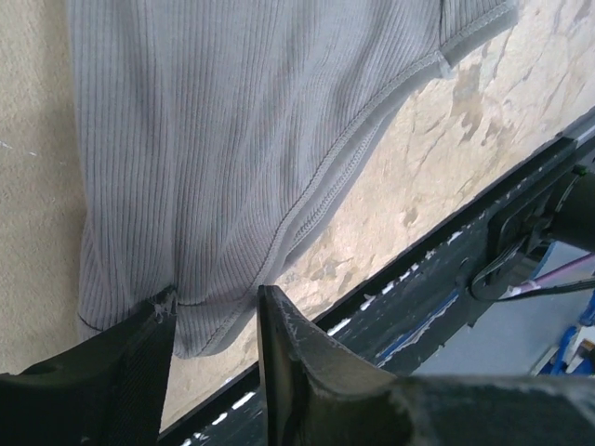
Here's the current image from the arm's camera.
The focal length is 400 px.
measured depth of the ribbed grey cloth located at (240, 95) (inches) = 5.3
